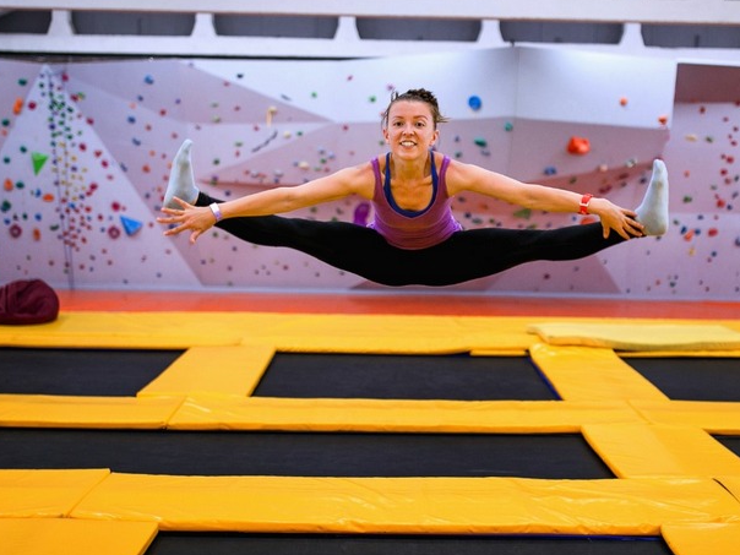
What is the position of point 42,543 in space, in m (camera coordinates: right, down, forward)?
(-0.86, 0.70, 2.22)

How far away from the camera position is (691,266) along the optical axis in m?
7.15

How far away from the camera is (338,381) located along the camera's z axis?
4.03 meters

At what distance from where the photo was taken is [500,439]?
3.22 meters

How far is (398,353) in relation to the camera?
466 centimetres

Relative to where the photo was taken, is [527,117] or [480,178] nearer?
[480,178]

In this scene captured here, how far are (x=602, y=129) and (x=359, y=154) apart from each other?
1.97m

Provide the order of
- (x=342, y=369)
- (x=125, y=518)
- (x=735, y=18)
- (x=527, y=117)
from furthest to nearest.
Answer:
(x=527, y=117)
(x=735, y=18)
(x=342, y=369)
(x=125, y=518)

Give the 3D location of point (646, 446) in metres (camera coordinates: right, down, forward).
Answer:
(1.01, 0.62, 2.96)

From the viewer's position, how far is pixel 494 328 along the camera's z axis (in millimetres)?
5070

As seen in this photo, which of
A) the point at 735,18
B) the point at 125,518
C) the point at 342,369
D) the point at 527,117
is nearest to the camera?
the point at 125,518

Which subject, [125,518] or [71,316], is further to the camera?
[71,316]

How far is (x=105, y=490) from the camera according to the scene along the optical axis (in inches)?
100

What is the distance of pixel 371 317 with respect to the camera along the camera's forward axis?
5.49 meters

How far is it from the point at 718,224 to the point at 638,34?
2.30 m

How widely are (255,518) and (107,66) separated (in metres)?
5.57

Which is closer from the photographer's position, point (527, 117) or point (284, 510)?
point (284, 510)

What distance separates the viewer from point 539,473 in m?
2.82

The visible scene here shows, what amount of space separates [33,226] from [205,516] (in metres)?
5.43

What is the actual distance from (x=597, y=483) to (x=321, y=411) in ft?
4.07

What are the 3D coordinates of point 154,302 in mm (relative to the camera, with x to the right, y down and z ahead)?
(-1703, 198, 6685)

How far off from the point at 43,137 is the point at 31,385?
3.75 m

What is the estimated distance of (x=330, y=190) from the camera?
9.10ft
